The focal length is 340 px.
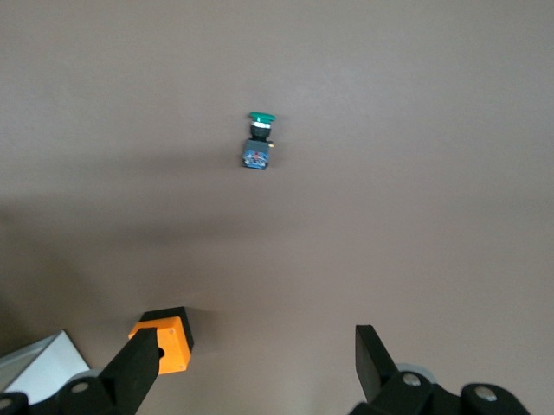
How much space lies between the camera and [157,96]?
0.477 metres

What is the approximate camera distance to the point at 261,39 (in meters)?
0.461

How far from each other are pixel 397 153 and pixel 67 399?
0.495m

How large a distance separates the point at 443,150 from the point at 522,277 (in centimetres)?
27.0

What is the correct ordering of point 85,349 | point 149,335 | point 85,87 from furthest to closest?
1. point 85,349
2. point 85,87
3. point 149,335

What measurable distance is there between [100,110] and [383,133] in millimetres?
415

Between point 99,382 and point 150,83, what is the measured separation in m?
0.452

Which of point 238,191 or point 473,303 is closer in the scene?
point 238,191

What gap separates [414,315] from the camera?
579 mm

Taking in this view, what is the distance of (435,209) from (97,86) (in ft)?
1.772

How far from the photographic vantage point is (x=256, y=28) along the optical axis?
0.457 meters

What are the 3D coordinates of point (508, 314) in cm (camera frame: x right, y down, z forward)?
(40.3, 18.6, 58.3)

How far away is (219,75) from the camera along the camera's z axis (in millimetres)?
472

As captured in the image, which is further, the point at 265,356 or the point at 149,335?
the point at 265,356

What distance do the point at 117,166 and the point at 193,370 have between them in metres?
0.379

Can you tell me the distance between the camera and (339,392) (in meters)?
0.619

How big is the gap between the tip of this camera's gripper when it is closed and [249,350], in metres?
0.469

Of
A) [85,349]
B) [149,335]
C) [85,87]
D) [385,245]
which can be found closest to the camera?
[149,335]

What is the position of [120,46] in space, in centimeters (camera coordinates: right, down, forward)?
(-21.9, -22.5, 45.9)

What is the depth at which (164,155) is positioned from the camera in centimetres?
49.9

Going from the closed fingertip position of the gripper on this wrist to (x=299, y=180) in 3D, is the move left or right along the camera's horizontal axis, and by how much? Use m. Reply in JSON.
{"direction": "right", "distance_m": 0.041}

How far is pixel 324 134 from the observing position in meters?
0.496

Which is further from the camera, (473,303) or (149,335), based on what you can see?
(473,303)

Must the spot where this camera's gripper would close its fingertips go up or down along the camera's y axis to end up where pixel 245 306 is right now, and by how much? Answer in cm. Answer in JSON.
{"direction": "down", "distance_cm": 10.6}

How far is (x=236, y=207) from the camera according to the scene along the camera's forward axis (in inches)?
20.56

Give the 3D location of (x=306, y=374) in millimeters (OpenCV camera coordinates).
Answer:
(51, 303, 607)

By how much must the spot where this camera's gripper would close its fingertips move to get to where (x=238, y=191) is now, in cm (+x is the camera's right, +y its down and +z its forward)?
(-5.2, -8.6, 35.2)
